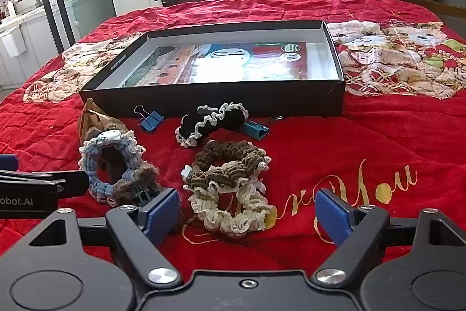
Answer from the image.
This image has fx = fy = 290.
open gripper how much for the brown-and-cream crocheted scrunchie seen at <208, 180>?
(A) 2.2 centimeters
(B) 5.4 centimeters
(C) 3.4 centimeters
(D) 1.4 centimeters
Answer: (B) 5.4 centimeters
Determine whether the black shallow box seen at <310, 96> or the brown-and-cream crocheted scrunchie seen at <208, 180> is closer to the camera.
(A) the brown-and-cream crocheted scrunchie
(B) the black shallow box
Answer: (A) the brown-and-cream crocheted scrunchie
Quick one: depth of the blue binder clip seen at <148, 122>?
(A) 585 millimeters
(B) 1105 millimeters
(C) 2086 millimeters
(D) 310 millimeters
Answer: (D) 310 millimeters
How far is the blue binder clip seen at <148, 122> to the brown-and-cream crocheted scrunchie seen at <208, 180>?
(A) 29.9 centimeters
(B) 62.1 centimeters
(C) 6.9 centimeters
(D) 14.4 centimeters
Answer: (D) 14.4 centimeters
